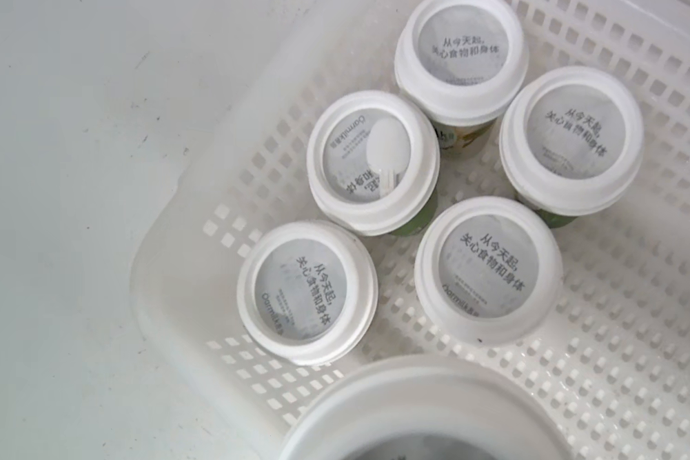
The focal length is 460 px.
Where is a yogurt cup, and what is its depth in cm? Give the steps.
Position in the image: (461, 50)
Edges: (402, 32), (510, 100)
Apparent size = √((510 - 402)² + (100 - 32)²) = 128 px
Actual size ≈ 6.7 cm
Distance from the camera = focal length × actual size / apparent size = 460 × 6.7 / 128 = 24.1 cm
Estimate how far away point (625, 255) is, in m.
0.30
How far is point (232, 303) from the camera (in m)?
0.24
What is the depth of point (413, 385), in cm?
8.7
